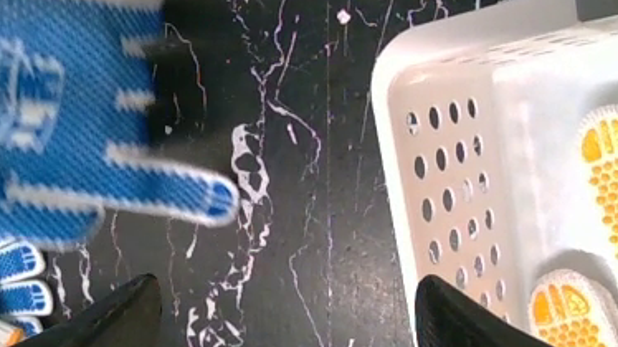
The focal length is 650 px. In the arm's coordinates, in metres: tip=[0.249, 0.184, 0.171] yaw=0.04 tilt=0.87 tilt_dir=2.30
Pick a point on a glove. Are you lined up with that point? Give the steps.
Glove: pixel (9, 96)
Where the gripper would land if lowered straight down: (504, 188)
Offset right in the picture ≈ -0.193 m
Offset up in the picture ≈ 0.032 m
Picture right, in the arm's axes = (cos(yaw), sin(yaw)) = (cos(0.04), sin(0.04)) = (0.999, 0.040)
Picture up, in the arm's axes = (-sin(yaw), cos(yaw)) = (-0.040, 0.999)
Move = offset right × picture right + offset up × picture up = -0.193 × (0.999, 0.040) + 0.032 × (-0.040, 0.999) = (-0.194, 0.024) m
Goal = tip + move = (0.249, 0.184) + (-0.194, 0.024) = (0.055, 0.208) m
Length of the move = √((-0.194)² + 0.024²) = 0.195 m
Lined up (within 0.02 m)? 0.195 ≥ 0.02, so no
